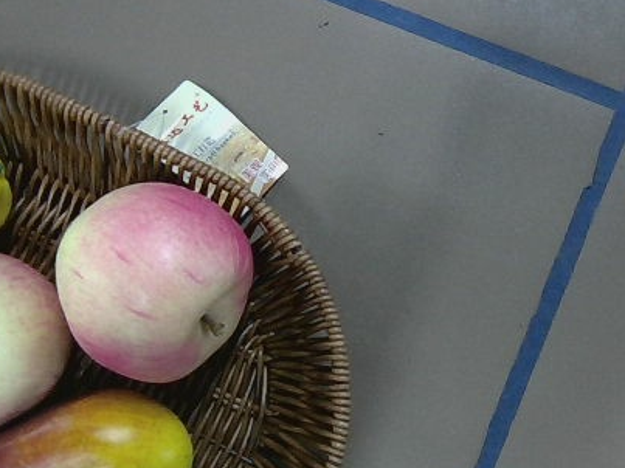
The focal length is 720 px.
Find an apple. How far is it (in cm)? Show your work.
Pixel: (155, 261)
Opposite edges: (82, 348), (221, 209)
Apparent size = √((221 - 82)² + (348 - 209)²) = 197 px
Actual size ≈ 7.9 cm
Distance from the camera = focal length × actual size / apparent size = 720 × 7.9 / 197 = 28.9 cm
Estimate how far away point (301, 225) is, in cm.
36.2
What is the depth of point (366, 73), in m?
0.37
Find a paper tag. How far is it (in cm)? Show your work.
Pixel: (189, 121)
Opposite edges: (161, 103), (285, 171)
Apparent size = √((285 - 161)² + (171 - 103)²) = 141 px
Actual size ≈ 7.3 cm
Distance from the camera = focal length × actual size / apparent size = 720 × 7.3 / 141 = 37.3 cm
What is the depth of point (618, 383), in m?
0.35
